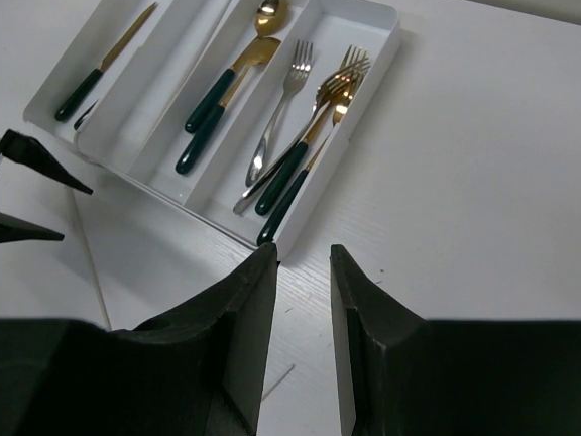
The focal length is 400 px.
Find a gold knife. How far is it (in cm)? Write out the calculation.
Location: (72, 103)
Edges: (58, 120), (150, 5)
Span in pixels = √((150 − 58)² + (120 − 5)²) = 147 px
True span ≈ 18.9 cm
Distance = focal length × true span / span in pixels = 400 × 18.9 / 147 = 51.4 cm
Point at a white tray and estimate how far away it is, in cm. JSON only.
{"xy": [200, 27], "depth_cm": 47.7}
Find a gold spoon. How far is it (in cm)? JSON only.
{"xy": [271, 15], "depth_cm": 43.3}
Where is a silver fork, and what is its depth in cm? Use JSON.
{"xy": [303, 59], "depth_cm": 41.6}
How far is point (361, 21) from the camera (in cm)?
41.0
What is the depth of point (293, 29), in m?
0.408
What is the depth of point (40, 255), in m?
0.442
